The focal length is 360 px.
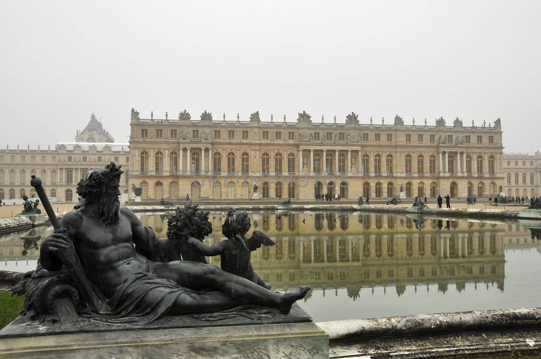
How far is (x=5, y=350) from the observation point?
259 cm

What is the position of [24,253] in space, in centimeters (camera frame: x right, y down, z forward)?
(-658, 197, 968)

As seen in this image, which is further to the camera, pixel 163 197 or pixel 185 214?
pixel 163 197

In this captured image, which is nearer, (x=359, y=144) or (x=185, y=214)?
(x=185, y=214)

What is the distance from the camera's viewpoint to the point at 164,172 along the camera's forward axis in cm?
5559

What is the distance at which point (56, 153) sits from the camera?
79.1 m

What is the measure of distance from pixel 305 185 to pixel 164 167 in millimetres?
22168

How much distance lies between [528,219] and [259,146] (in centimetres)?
4136

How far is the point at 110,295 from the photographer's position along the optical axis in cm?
315

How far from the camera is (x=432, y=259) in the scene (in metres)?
8.55

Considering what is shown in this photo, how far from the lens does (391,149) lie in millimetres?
60875

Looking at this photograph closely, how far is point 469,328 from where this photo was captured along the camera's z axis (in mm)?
3707

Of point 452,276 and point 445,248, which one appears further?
point 445,248

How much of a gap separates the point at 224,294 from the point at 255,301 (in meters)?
0.28

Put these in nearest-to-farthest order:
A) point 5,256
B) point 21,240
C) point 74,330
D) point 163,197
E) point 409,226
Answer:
1. point 74,330
2. point 5,256
3. point 21,240
4. point 409,226
5. point 163,197

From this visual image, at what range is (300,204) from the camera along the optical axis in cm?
4169

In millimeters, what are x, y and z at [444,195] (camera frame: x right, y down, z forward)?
(29505, 2781, 61438)

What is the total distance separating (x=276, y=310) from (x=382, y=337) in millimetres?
1168

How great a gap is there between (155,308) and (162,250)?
27.4 inches

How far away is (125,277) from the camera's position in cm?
319

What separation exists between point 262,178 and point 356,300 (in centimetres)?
5237

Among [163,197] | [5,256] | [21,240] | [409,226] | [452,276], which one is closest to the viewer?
[452,276]

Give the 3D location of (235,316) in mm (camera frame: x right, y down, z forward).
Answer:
(-296, 1150, 3039)
